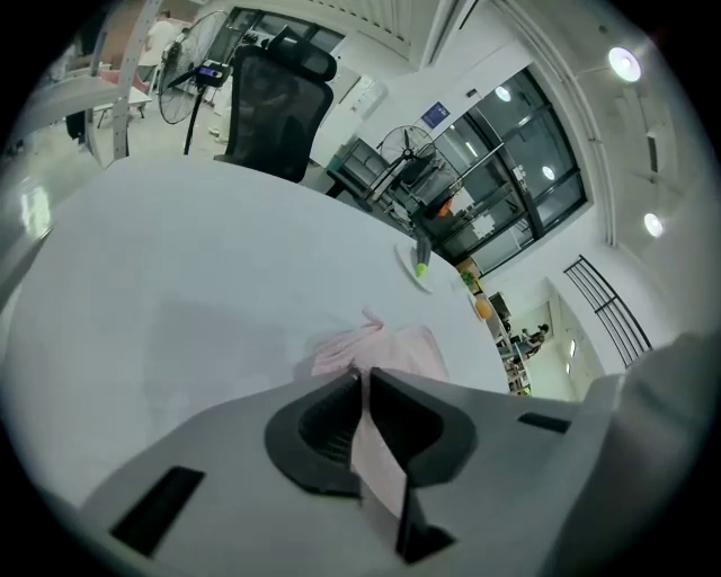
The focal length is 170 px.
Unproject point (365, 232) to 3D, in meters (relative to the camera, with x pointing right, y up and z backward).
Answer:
(0.011, 0.111, -0.336)

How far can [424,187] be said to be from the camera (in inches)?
103.73

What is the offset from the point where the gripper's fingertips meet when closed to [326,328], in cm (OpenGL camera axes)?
(-4.2, 1.2, -5.7)

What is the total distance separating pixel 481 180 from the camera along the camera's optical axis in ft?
8.577

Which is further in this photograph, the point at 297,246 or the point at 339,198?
the point at 339,198

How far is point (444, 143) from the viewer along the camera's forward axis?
2.311 meters

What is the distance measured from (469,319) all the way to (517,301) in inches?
210.84

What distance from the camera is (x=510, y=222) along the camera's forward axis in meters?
2.975

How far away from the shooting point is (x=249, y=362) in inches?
4.19

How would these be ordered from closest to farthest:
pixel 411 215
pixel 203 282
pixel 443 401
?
pixel 443 401 → pixel 203 282 → pixel 411 215

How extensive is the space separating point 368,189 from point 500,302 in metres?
3.823

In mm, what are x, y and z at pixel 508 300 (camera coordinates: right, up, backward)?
(4223, -369, -3923)

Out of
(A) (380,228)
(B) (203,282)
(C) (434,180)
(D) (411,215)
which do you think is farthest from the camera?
(D) (411,215)

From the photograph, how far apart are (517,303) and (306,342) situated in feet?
19.707

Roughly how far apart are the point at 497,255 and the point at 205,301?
510.1 centimetres

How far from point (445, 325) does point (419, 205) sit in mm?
3475

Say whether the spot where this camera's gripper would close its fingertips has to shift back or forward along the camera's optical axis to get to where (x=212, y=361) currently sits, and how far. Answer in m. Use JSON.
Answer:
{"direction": "back", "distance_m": 0.020}

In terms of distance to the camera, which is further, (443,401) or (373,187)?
(373,187)

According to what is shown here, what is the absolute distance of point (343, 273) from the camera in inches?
8.98

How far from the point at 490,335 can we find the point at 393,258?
0.696m

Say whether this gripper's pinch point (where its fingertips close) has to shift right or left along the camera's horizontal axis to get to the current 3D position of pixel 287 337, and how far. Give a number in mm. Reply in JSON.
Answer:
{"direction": "left", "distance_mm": 70}

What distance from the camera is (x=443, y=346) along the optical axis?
307mm

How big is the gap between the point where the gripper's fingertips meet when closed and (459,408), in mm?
61

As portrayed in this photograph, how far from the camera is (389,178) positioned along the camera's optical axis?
106.57 inches

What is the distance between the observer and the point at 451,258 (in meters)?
3.869

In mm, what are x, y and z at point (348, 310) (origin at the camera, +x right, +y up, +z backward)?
(-13, -27, -199)

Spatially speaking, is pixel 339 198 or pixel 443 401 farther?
pixel 339 198
